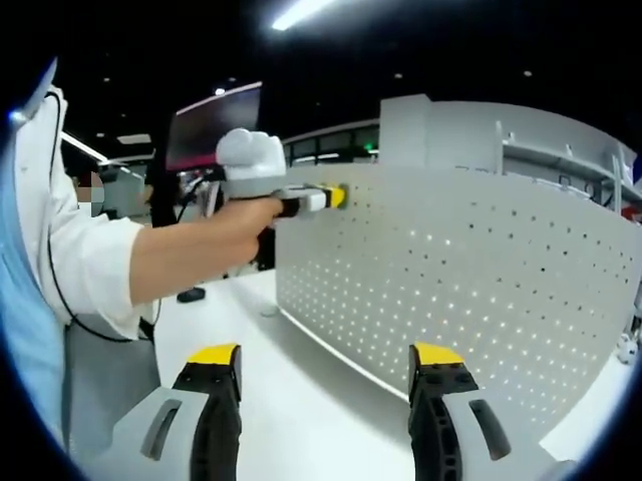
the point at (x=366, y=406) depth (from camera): 11 in
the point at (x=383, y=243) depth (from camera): 12 in
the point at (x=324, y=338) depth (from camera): 17 in
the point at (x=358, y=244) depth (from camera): 13 in
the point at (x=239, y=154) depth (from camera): 7 in
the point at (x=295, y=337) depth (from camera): 18 in
